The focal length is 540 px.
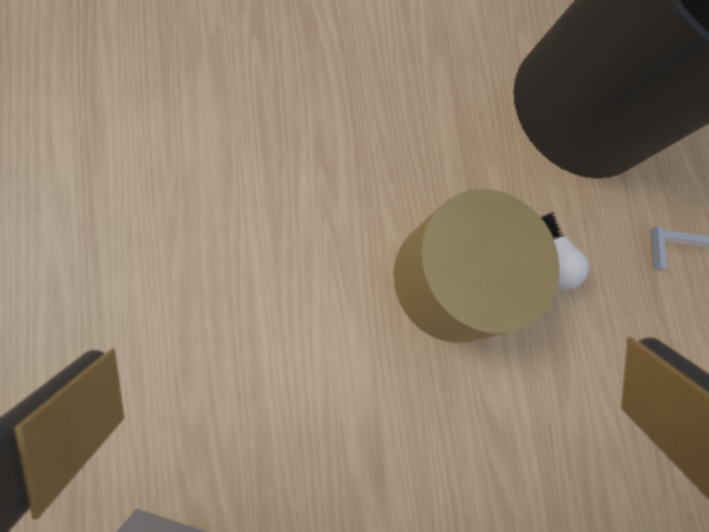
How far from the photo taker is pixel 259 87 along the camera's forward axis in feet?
0.794

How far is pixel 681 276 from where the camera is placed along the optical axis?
26.7cm

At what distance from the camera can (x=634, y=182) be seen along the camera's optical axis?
0.900ft

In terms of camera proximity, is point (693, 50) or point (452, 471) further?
point (452, 471)

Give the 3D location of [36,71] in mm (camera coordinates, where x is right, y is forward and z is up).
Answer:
(-130, 223, 80)

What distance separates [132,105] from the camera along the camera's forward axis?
0.228 metres

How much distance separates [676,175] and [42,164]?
29.8 cm

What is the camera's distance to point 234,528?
0.199 meters

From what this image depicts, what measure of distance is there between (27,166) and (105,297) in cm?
6.1

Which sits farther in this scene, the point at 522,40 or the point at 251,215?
the point at 522,40

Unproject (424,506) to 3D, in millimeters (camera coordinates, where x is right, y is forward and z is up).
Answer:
(28, 216, -95)

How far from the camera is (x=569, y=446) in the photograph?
0.234m

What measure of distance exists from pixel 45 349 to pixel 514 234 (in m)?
0.181

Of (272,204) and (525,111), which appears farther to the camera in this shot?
(525,111)

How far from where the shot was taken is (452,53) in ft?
0.881

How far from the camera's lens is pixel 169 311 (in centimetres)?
21.2

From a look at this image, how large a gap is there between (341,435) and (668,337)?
0.163 m
